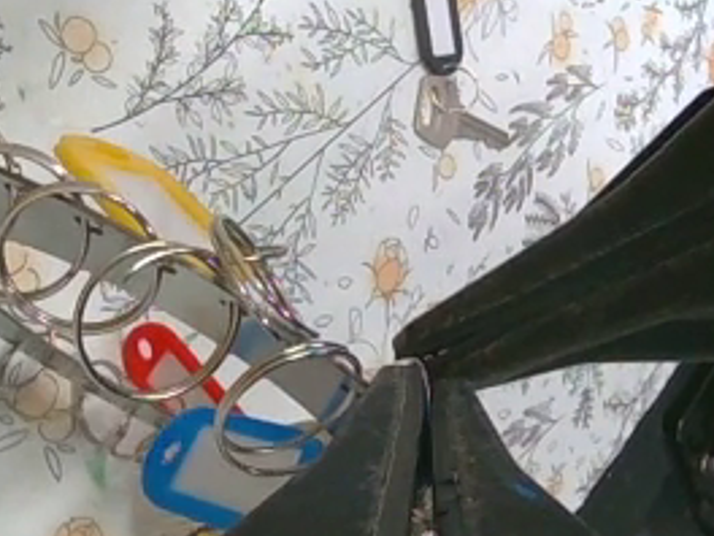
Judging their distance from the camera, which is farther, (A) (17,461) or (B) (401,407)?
(A) (17,461)

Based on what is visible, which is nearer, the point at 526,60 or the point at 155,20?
the point at 155,20

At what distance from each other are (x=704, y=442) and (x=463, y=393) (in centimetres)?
42.7

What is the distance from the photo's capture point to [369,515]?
0.09 m

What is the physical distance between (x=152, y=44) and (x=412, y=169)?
0.11 meters

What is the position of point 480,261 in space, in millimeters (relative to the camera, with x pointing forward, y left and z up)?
(402, -47, 3)

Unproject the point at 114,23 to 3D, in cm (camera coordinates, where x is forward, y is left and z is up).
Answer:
(29.1, 6.5, 6.6)

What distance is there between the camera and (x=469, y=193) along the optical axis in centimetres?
39.7

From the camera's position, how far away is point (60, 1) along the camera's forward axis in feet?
0.92

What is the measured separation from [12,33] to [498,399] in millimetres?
228

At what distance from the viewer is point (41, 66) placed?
0.908ft

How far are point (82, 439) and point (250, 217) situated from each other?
0.08 metres

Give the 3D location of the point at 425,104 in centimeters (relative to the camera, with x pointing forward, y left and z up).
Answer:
(37.7, -2.5, 5.8)

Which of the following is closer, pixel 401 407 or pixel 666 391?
pixel 401 407

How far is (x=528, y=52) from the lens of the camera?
0.42m

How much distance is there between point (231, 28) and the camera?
0.32 meters

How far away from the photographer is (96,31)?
28.7cm

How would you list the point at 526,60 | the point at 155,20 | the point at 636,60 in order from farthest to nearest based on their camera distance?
the point at 636,60, the point at 526,60, the point at 155,20

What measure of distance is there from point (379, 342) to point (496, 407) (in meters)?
0.07

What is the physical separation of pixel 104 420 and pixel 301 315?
75mm

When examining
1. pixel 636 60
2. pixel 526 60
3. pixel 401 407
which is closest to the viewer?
pixel 401 407

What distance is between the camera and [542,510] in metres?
0.09

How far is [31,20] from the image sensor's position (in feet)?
0.90
